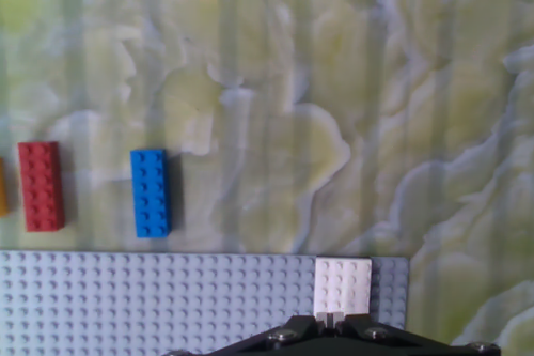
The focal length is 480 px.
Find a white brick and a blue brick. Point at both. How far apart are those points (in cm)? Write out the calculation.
White brick: pixel (343, 285), depth ≈ 27.9 cm
Blue brick: pixel (151, 192), depth ≈ 25.9 cm
Offset across the image ≈ 11.6 cm
Depth offset = 27.9 - 25.9 = 2.0 cm
Straight-line distance = √(offset across the image² + depth offset²) = √(11.6² + 2.0²) = 11.8 cm
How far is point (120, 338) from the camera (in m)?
0.277
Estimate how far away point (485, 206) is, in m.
0.288
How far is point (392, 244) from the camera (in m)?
0.286
